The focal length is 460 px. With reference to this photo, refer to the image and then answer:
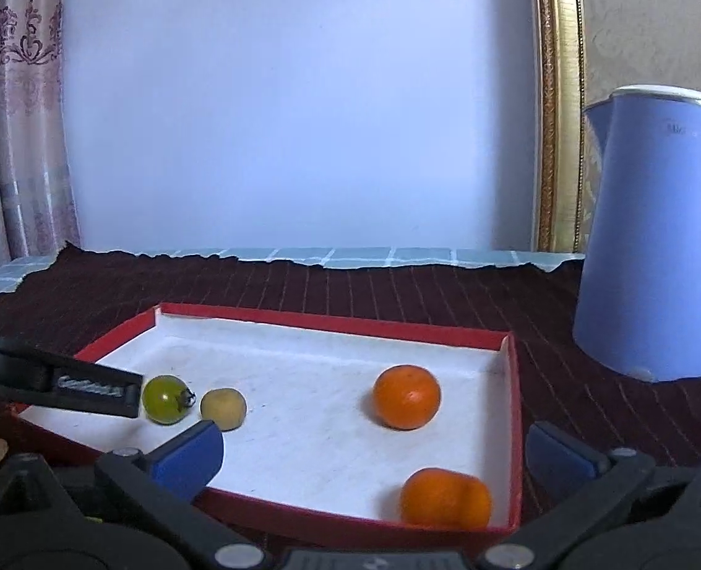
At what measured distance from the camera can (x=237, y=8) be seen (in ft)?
2.767

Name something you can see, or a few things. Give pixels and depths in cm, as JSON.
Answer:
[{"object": "blue electric kettle", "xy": [663, 241], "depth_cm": 27.9}, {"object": "small tan fruit", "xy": [224, 408], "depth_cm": 26.8}, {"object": "green tomato", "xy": [165, 399], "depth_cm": 27.1}]

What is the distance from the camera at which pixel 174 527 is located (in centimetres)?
6.1

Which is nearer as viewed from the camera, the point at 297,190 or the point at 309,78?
the point at 309,78

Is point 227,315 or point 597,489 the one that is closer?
point 597,489

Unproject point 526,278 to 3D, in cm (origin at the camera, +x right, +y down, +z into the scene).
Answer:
(20.5, -0.9, 51.2)

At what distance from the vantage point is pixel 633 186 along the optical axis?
0.293 metres

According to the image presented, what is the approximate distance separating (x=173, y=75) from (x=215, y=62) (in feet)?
0.395

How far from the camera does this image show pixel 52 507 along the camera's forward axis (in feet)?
0.194

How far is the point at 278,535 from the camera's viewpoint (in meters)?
0.195

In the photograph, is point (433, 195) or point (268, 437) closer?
point (268, 437)

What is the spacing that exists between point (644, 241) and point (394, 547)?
0.274m

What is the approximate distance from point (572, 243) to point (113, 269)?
2.416ft

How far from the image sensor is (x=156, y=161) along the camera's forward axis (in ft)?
3.356

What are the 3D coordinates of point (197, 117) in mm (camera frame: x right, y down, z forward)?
(-347, -379, 956)

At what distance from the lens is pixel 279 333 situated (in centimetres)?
37.2

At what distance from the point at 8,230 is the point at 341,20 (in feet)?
3.189

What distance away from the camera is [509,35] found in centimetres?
71.4
